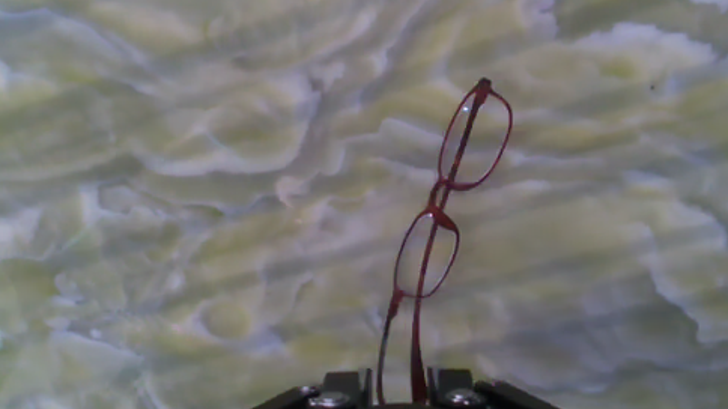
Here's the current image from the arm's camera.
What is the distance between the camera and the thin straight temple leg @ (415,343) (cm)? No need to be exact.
Approx. 38 cm.
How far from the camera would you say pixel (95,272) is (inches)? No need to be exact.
Approx. 15 in.
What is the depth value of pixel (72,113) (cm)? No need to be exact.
Approx. 34 cm.
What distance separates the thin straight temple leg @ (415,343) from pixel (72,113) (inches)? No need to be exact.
Approx. 8 in.
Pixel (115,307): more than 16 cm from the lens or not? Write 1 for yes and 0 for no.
1
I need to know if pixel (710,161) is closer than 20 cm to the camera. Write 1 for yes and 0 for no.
0
